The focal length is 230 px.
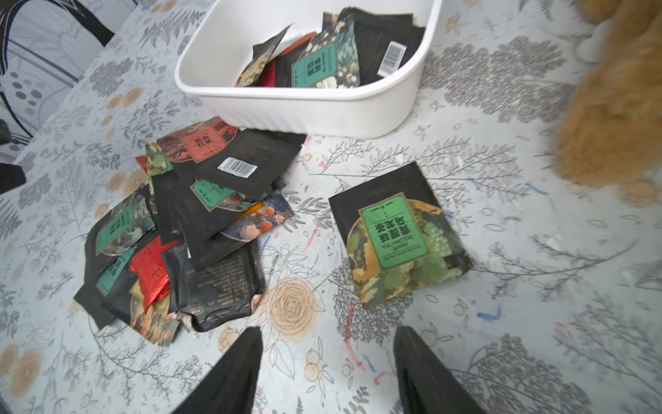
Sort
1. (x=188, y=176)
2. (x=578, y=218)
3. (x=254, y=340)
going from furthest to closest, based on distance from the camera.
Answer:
(x=188, y=176), (x=578, y=218), (x=254, y=340)

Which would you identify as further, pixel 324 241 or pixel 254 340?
pixel 324 241

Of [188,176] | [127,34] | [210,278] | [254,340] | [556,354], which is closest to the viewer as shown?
[254,340]

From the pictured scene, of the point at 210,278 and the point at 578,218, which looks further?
the point at 210,278

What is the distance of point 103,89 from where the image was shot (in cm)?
42.3

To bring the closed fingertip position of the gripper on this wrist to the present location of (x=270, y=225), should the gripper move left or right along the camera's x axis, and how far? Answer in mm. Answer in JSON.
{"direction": "left", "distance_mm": 51}

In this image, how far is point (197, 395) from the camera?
0.198 feet

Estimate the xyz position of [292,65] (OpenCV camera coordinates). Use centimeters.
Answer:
(-3.6, -13.2, 23.1)

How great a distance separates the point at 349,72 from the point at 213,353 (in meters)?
0.242

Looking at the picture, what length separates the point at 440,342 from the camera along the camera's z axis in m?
0.145

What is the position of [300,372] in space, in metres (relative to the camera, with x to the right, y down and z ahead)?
(-0.019, 0.107, 0.161)

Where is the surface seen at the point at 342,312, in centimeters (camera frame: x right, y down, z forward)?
(1.0, 7.1, 16.8)

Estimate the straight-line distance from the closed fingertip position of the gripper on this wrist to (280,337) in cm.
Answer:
9.6

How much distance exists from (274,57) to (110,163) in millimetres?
276

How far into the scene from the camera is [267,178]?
207 mm

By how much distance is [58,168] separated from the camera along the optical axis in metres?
0.364

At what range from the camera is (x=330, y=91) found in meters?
0.160

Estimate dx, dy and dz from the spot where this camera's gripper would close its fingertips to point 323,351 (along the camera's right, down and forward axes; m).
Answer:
(-0.003, 0.043, 0.067)

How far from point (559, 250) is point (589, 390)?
6.8 cm

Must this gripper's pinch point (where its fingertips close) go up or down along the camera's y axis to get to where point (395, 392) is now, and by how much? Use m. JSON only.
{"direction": "down", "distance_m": 0.055}

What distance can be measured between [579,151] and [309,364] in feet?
0.698

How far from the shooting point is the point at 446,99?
0.209m

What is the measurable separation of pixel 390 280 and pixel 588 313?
0.355ft

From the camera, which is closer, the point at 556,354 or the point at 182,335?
the point at 556,354

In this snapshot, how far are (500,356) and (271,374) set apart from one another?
5.80 inches

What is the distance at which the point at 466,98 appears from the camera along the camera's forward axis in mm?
203

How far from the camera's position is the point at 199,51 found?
0.841 feet
